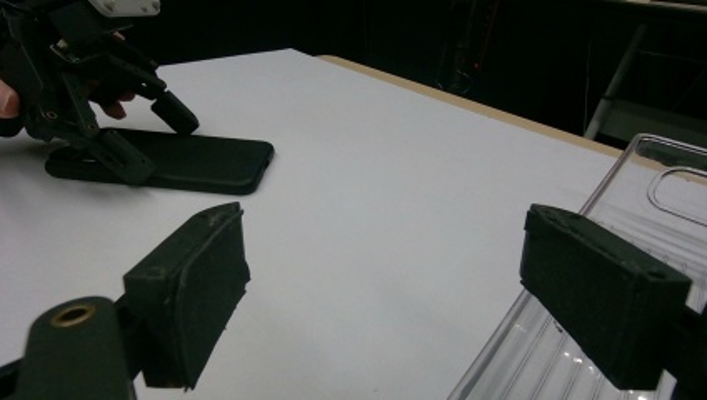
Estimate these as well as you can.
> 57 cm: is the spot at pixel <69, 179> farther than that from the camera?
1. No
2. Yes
1
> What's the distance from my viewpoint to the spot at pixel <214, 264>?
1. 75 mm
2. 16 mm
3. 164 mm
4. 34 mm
1
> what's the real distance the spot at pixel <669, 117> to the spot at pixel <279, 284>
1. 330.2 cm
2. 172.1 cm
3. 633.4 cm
2
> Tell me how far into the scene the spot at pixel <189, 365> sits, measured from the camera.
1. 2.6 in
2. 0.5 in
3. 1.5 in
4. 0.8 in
1
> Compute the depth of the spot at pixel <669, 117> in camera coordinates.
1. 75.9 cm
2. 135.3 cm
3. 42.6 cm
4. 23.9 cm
2
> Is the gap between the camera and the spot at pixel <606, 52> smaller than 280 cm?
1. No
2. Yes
2
